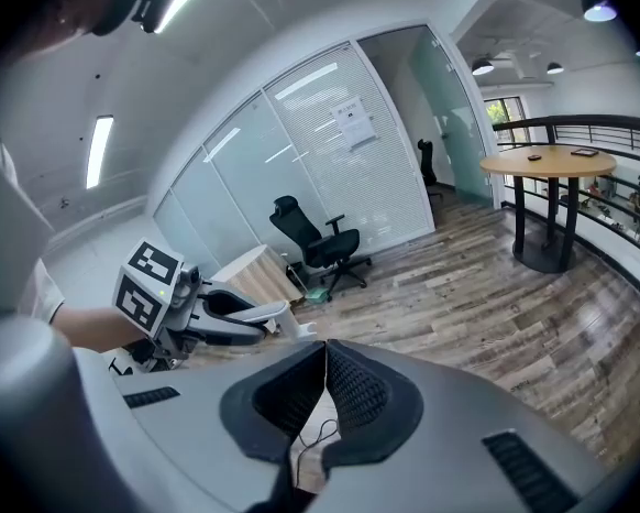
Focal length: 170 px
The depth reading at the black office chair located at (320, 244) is 1.40 meters.
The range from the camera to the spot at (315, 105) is 1.39 meters.
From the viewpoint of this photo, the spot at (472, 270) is 1.02 meters away.
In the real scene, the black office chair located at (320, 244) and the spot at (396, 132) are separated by 1.40 meters, point to point.
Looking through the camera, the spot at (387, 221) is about 1.82 meters away.
